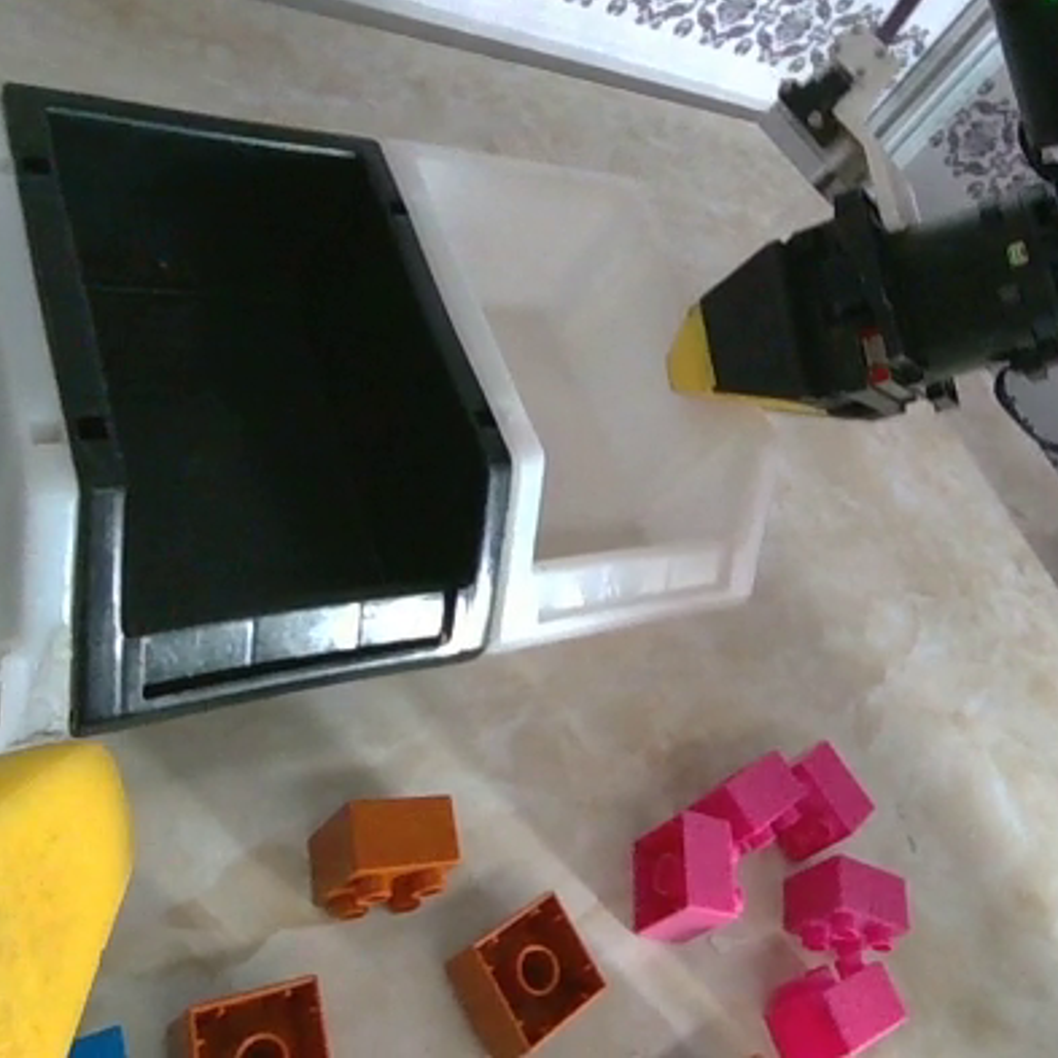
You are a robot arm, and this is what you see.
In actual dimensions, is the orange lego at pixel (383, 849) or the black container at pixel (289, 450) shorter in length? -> the orange lego
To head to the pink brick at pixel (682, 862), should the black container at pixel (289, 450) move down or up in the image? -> down
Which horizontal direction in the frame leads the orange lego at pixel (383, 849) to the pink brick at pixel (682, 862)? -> right
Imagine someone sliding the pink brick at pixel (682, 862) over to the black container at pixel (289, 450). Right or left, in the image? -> left
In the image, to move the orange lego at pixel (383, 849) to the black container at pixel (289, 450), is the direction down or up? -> up
